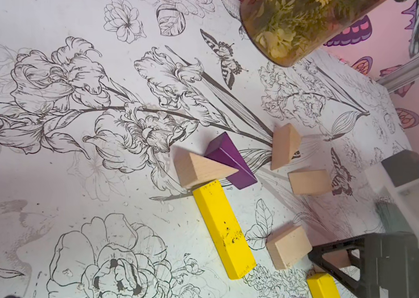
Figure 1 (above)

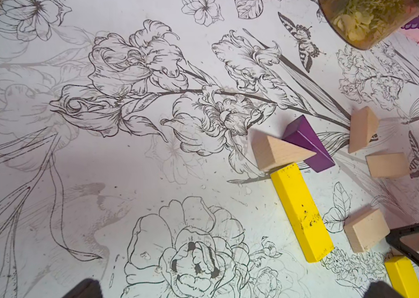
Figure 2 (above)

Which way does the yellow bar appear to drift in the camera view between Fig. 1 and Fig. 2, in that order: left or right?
right

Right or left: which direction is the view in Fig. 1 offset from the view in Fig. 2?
right

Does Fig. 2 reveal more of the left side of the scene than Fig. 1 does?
yes

